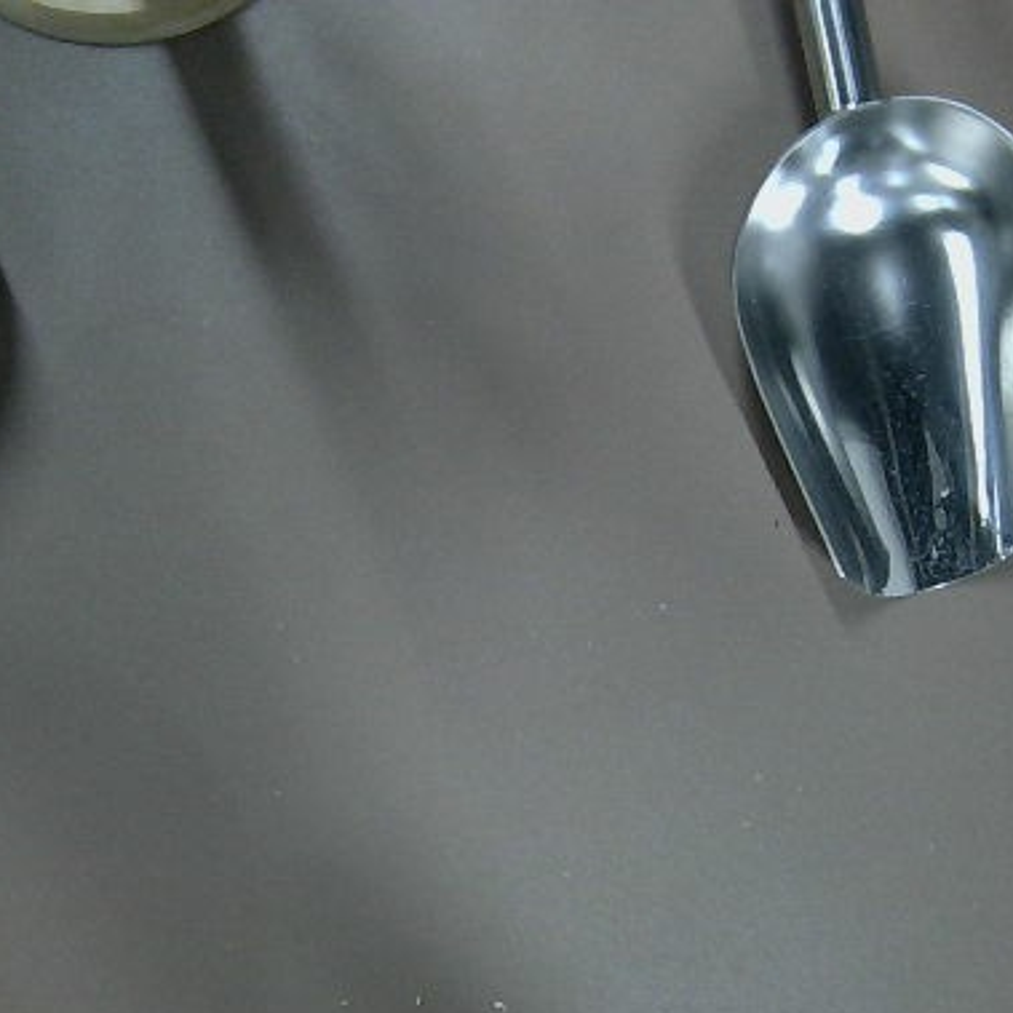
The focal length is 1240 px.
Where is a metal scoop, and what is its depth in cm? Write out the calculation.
Location: (910, 335)
Opposite edges: (895, 97), (895, 597)
Size in the image = 597 - 97 = 500 px
Actual size ≈ 14.7 cm
Depth = focal length × actual size / size in the image = 1240 × 14.7 / 500 = 36.5 cm
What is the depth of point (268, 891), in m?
0.405
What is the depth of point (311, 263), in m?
0.399
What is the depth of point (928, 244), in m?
0.363
